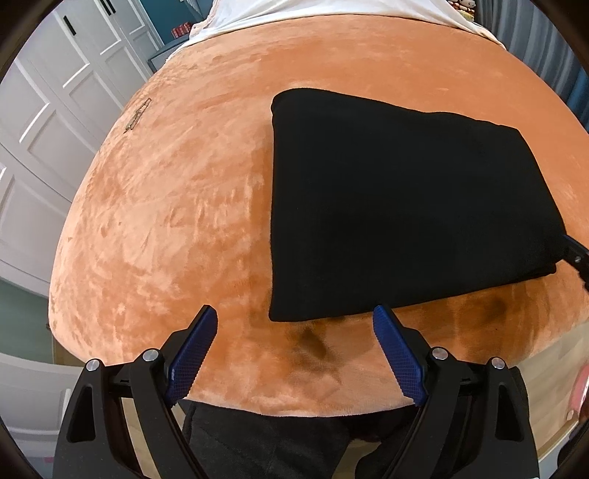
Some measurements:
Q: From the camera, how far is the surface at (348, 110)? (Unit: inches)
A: Roughly 7.0 in from the viewpoint.
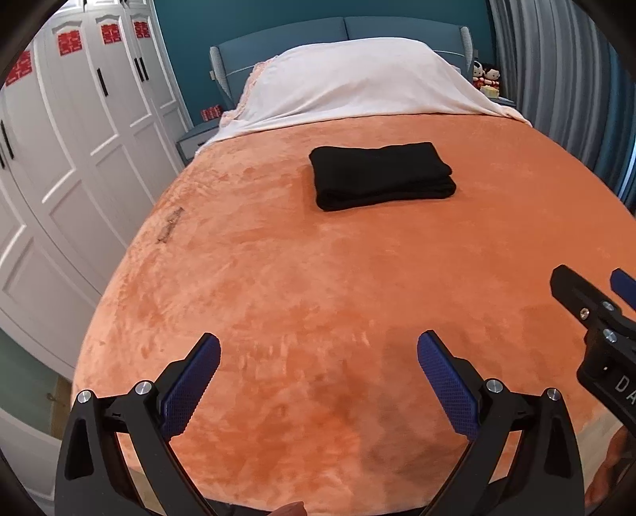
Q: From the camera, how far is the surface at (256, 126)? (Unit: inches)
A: Roughly 39.7 in from the viewpoint.
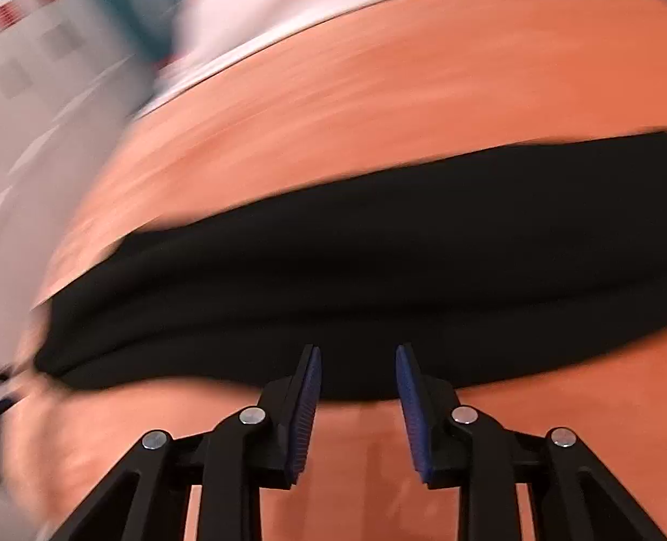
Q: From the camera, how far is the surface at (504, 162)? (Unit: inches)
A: Roughly 8.7 in from the viewpoint.
